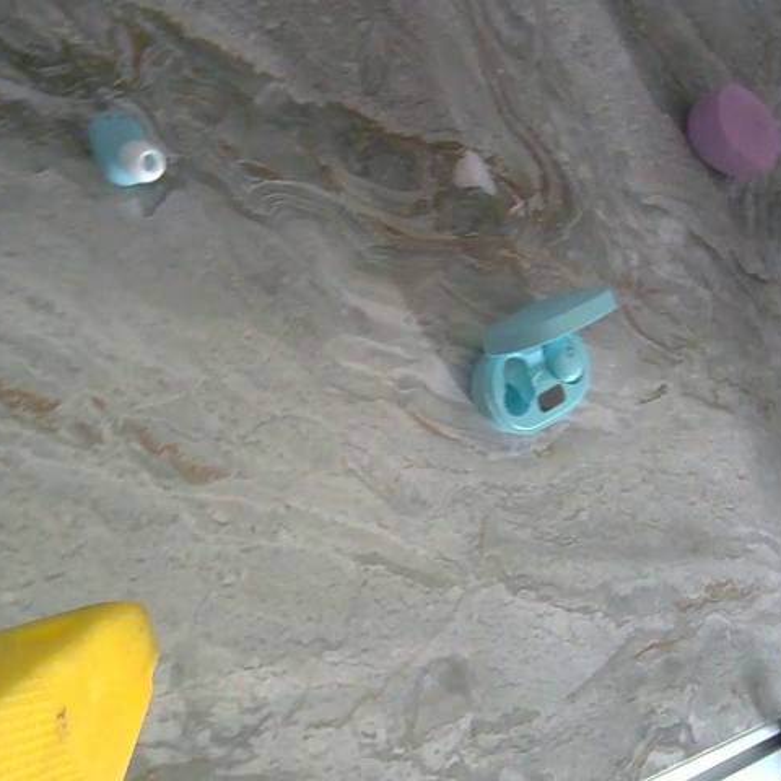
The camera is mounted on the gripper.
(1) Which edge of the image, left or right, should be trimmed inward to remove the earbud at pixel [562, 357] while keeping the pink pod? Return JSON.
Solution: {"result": "left"}
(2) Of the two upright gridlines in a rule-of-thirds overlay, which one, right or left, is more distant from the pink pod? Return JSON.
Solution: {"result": "left"}
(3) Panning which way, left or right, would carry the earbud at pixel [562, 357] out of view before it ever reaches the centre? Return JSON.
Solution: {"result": "left"}
